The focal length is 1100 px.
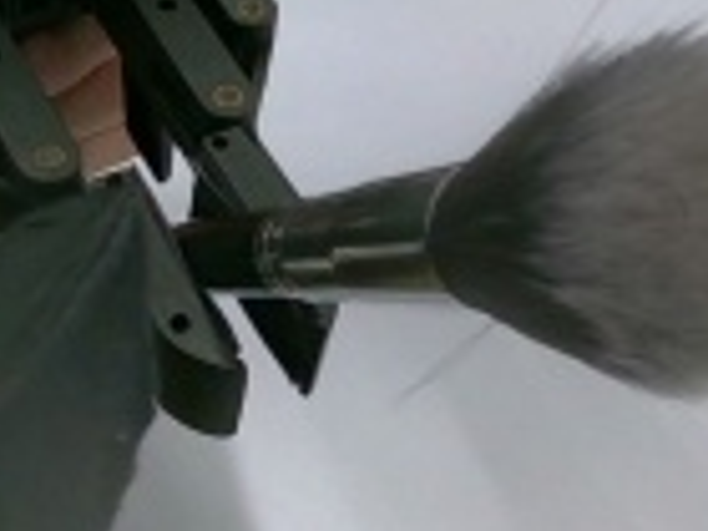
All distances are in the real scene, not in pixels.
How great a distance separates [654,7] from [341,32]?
12.7 cm

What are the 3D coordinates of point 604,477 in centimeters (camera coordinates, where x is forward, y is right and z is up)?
(25.9, 5.9, -4.9)

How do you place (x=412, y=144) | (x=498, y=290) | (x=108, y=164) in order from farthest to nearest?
(x=412, y=144) → (x=108, y=164) → (x=498, y=290)

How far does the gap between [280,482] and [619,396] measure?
0.087 meters

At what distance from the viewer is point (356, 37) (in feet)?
1.448

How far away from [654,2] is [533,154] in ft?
1.178

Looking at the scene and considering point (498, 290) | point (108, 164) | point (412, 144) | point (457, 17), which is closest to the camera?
point (498, 290)

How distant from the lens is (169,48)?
0.194 meters

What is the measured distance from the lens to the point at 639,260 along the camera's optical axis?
0.251 ft

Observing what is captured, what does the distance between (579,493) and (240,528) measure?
81 mm

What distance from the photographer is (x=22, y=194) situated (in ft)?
0.577

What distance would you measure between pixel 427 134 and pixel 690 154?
30.7 centimetres

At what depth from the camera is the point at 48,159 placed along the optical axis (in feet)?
0.575

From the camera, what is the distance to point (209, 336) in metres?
0.161

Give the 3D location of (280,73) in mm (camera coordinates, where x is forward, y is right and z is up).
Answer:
(433, -28, 76)

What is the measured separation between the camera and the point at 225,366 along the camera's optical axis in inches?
6.26

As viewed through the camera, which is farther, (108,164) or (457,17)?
(457,17)

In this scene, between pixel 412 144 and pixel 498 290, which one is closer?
pixel 498 290

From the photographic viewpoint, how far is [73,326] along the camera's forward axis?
81mm

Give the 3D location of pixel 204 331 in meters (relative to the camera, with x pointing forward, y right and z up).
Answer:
(0.161, -0.021, -0.009)

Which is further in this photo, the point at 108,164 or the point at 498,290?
the point at 108,164

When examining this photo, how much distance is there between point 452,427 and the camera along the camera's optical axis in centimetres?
27.9

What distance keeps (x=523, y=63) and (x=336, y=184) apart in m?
0.091
